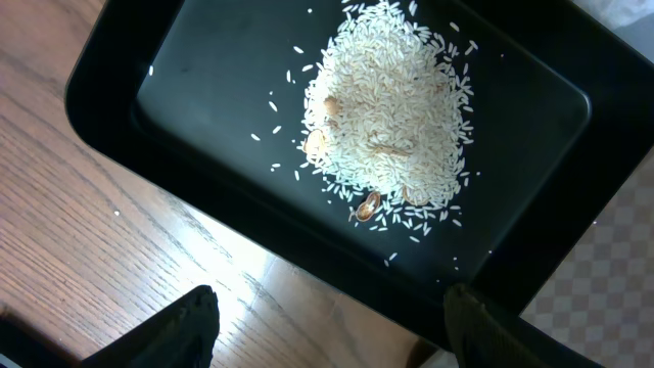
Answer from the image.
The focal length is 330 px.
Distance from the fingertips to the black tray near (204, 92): 6.2 inches.
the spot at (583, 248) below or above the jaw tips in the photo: Above.
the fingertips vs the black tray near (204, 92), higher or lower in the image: Lower.
